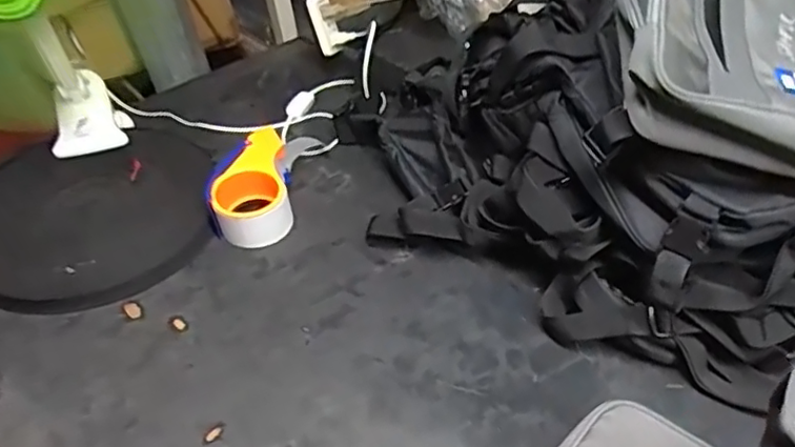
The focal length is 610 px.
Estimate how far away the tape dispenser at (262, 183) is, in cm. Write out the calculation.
Opposite edges: (280, 133), (234, 246)
True span: about 14.7 cm
Apparent span = sqrt((280 - 234)^2 + (246 - 133)^2) = 122 px
Distance from the camera = focal length * true span / apparent span = 610 * 14.7 / 122 = 73.5 cm
